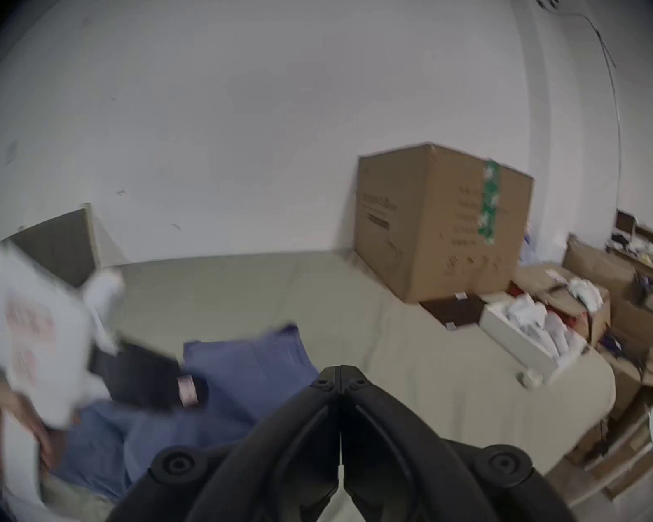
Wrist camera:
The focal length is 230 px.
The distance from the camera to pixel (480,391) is three hundred forty-five millimetres.
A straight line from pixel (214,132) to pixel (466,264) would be one thousand one hundred eighty-five millimetres long.
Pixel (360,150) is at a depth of one thousand seventy-three millimetres.
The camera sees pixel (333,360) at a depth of four hundred fifty-three millimetres.
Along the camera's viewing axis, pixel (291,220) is one thousand one hundred thirty-one millimetres out.
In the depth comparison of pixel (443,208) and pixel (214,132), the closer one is pixel (443,208).
